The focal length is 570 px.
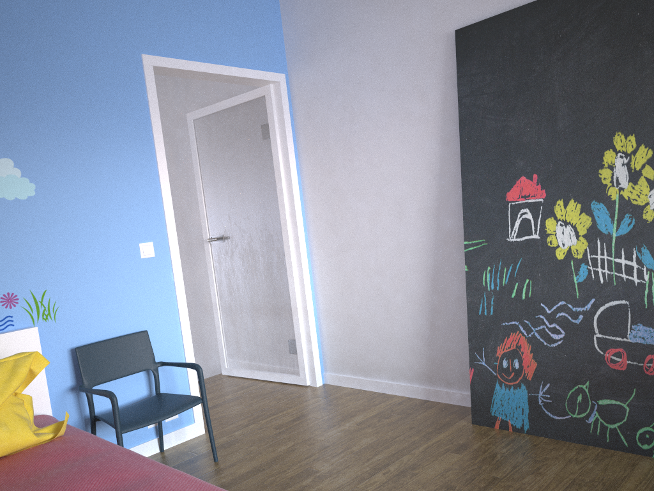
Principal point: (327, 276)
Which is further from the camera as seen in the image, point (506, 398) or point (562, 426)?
point (506, 398)

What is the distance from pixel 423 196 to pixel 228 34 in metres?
1.56

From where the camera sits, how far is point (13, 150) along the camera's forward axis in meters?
2.58

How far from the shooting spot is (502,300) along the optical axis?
2775mm

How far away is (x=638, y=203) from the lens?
7.65 feet

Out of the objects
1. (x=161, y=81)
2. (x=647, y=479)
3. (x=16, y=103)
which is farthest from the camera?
(x=161, y=81)

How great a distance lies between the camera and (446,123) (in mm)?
3031

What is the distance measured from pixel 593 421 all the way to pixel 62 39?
3054 millimetres

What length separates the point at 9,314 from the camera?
256 cm

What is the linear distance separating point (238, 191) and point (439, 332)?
1.82 m

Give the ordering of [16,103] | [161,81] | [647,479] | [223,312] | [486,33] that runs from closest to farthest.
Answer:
[647,479], [16,103], [486,33], [223,312], [161,81]

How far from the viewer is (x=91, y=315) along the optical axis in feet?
9.25

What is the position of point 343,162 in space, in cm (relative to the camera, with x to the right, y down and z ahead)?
(11, -72, 357)

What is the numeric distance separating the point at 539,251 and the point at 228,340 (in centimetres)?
261

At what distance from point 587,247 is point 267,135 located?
2.23 m

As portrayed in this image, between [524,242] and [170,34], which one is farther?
[170,34]

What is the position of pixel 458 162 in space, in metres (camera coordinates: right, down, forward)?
(0.70, -0.61, 3.01)

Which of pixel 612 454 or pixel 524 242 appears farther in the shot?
pixel 524 242

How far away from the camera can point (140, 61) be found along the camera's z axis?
3.03m

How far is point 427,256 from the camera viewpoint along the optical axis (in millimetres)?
3240

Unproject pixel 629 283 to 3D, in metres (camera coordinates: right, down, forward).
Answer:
(1.27, 0.03, 2.37)

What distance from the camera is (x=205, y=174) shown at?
14.2 feet

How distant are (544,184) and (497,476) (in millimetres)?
1310
